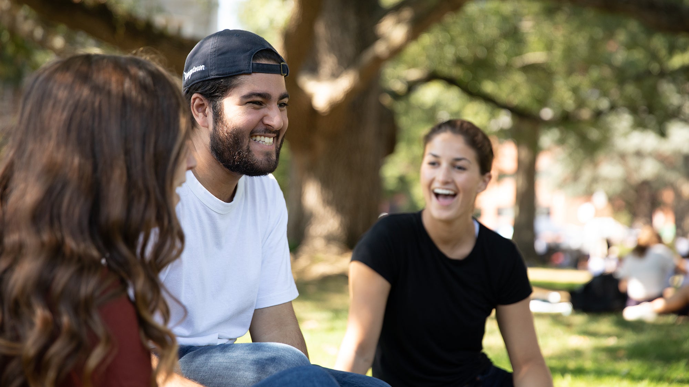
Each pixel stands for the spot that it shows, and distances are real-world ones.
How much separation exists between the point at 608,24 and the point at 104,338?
13217mm

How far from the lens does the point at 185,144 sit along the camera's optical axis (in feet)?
5.15

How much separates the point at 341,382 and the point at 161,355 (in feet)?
2.59

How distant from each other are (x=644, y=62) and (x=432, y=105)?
712 centimetres

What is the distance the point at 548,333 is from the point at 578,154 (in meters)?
14.1

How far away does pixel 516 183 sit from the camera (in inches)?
741

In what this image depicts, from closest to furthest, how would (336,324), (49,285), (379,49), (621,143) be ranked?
(49,285), (336,324), (379,49), (621,143)

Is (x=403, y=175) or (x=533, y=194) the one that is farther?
(x=403, y=175)

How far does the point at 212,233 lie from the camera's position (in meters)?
2.36

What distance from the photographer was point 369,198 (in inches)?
433

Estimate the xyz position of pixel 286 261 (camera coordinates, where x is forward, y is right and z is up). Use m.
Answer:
(2.66, -0.24, -0.28)

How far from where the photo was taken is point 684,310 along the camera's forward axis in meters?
7.78

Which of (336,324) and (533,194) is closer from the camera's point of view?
(336,324)

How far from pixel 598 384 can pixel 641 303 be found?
4.70 meters

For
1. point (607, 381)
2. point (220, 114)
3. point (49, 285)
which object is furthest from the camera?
point (607, 381)

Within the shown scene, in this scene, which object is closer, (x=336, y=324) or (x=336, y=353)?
(x=336, y=353)

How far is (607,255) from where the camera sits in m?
17.7

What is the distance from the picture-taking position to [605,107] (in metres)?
14.4

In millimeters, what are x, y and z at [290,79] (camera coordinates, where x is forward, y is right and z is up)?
(8023, -667, 1420)

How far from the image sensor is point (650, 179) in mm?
34906

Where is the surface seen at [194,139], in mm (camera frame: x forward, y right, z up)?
(2559, -596, 213)

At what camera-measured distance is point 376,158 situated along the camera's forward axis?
11070 millimetres

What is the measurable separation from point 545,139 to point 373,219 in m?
13.2
